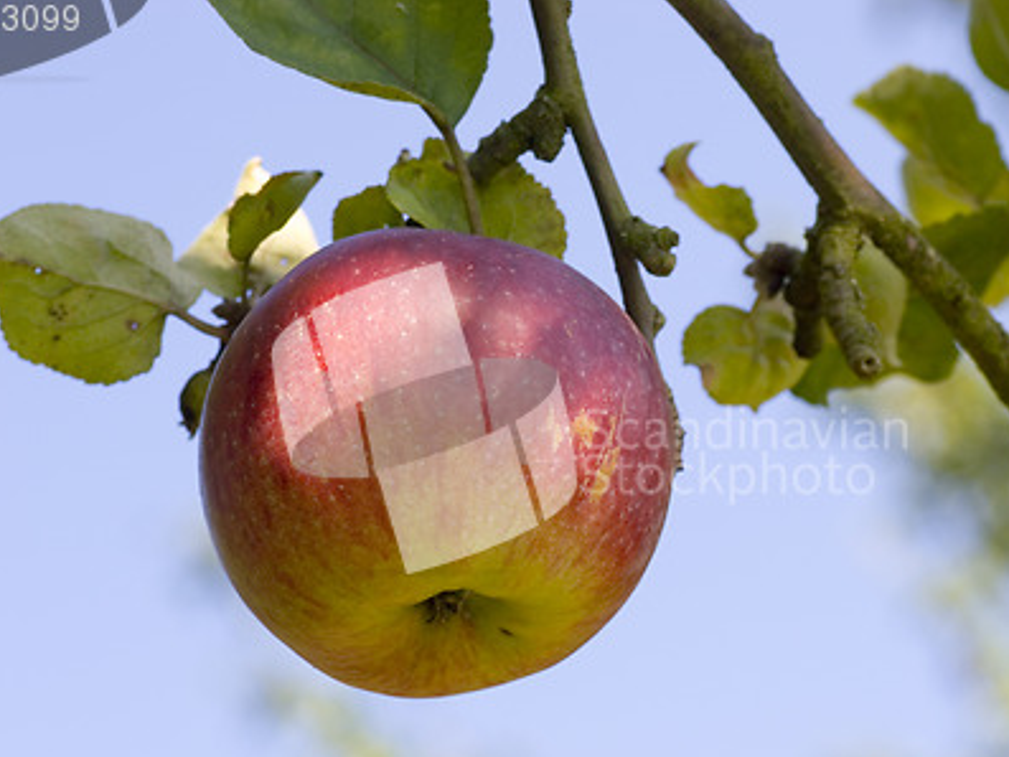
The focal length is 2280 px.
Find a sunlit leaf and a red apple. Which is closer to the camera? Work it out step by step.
Sunlit leaf: at (82, 288), depth ≈ 39.9 cm
Red apple: at (435, 458), depth ≈ 34.1 cm
Compare the depths: 34.1 < 39.9
Closer to the camera: red apple
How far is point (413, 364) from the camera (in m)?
0.345
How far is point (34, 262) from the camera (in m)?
0.394
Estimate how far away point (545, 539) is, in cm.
34.8
